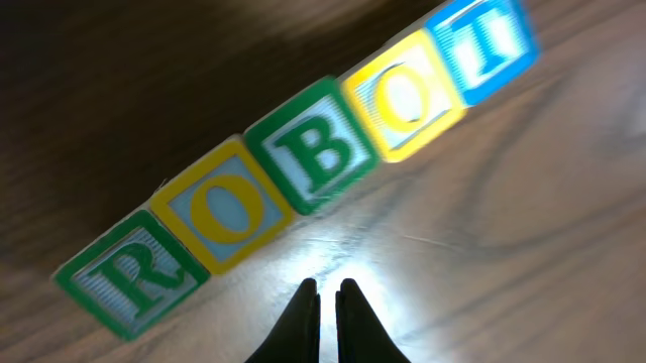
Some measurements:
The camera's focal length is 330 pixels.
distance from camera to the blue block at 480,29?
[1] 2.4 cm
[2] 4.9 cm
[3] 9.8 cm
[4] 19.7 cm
3
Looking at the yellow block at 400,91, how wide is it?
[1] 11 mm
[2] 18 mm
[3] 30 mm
3
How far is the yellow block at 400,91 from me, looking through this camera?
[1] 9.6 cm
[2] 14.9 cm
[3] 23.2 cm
1
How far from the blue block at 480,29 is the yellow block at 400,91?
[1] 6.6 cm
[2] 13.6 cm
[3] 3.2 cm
3
